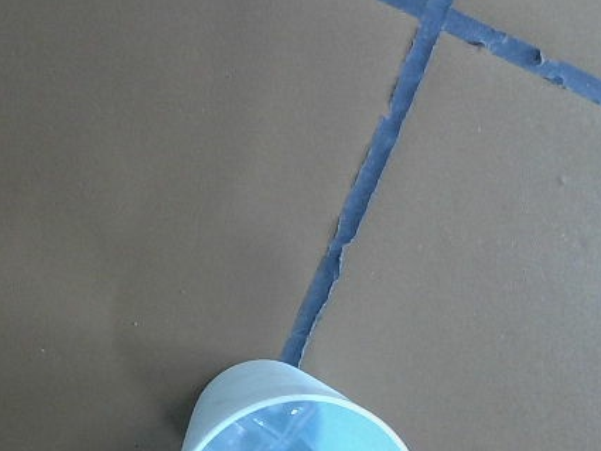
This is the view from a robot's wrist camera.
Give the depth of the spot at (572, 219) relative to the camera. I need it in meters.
0.294 m
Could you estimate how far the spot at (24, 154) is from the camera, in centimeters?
24.8 cm
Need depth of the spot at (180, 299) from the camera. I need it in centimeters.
26.3 cm
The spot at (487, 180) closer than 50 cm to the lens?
Yes
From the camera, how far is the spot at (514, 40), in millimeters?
284 mm
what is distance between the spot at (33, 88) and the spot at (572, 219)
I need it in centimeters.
22.9 cm
